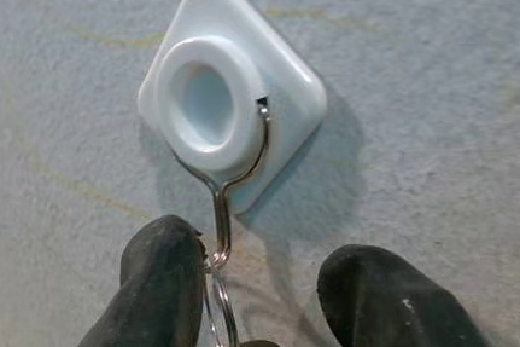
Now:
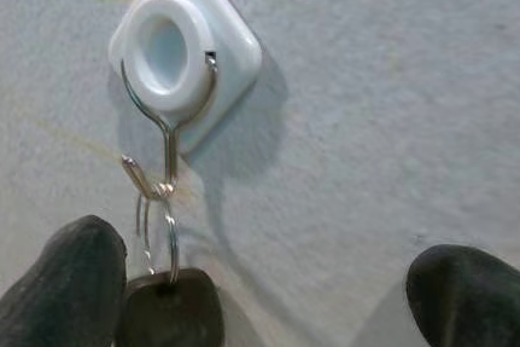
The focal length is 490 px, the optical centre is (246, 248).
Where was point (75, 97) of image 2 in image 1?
[105, 154]
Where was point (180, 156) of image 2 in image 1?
[233, 217]
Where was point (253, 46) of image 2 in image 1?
[315, 86]
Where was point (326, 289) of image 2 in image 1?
out of view
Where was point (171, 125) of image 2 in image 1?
[221, 184]
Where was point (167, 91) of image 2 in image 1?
[213, 148]
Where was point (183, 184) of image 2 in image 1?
[240, 246]
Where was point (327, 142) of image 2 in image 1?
[421, 194]
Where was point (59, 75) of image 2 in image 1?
[85, 131]
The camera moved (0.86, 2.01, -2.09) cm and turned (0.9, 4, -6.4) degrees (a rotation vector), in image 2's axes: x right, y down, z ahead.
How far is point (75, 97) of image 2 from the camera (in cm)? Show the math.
Same point in image 1: (105, 154)
Lens distortion: small
Corrected for the turn = (105, 154) rotated by (-0.9, -4, 6.4) degrees = (79, 143)
Disparity in y = 143 - 97 = 46 px
Pixels from centre = 143 - 248 = -105 px
Depth = (focal length × move down - pixels from centre × move ahead) / disparity = (490 × 2.01 - (-105) × (-2.09)) / 46 = (984.9 - 219.45) / 46 = 765.45 / 46 = 16.6 cm
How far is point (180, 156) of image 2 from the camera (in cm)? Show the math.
Same point in image 1: (233, 217)
Lens distortion: small
Corrected for the turn = (233, 217) rotated by (-0.9, -4, 6.4) degrees = (202, 221)
Disparity in y = 221 - 156 = 65 px
Pixels from centre = 221 - 248 = -27 px
Depth = (focal length × move down - pixels from centre × move ahead) / disparity = (490 × 2.01 - (-27) × (-2.09)) / 65 = (984.9 - 56.43) / 65 = 928.47 / 65 = 14.3 cm
